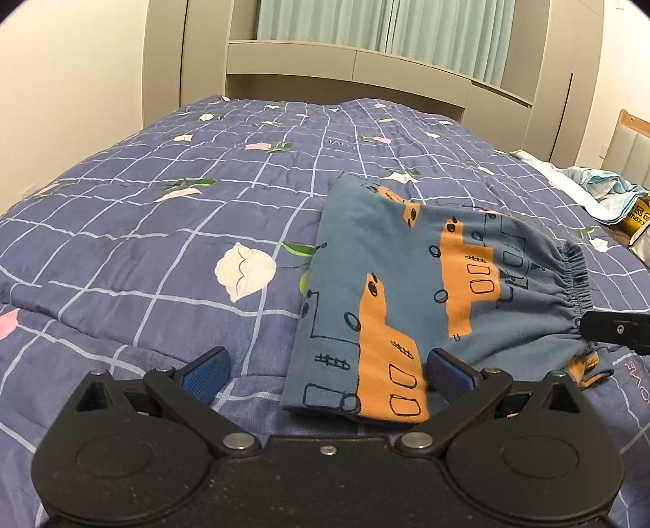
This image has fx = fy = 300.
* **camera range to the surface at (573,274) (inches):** 6.9
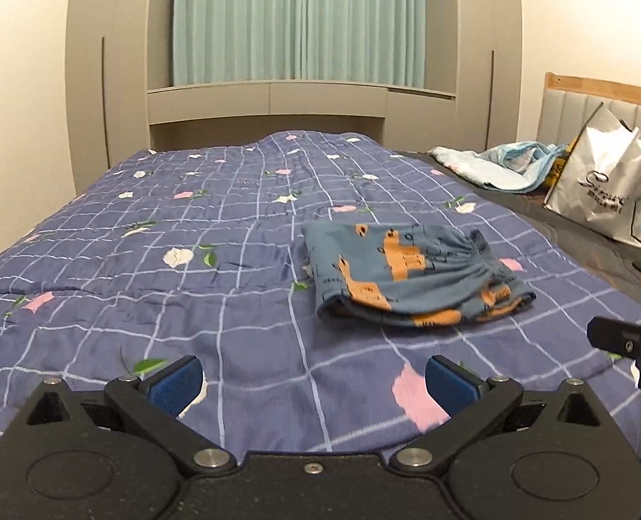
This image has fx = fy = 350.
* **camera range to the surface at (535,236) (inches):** 19.1
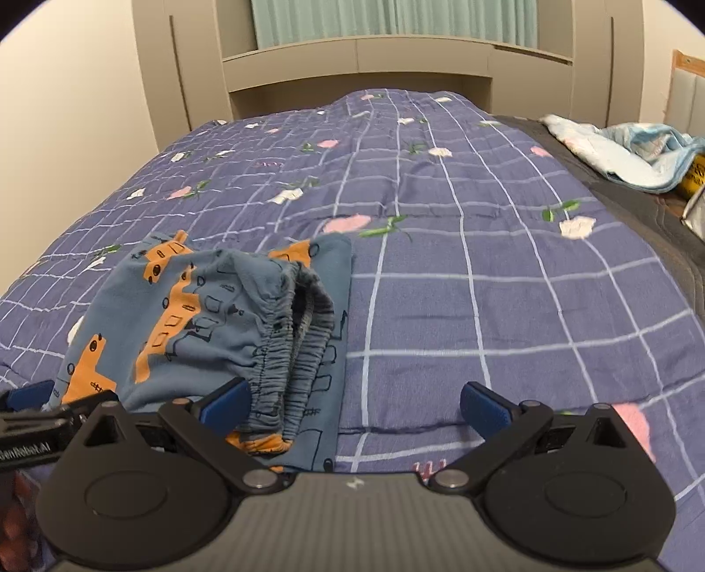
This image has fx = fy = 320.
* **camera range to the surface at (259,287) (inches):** 7.2
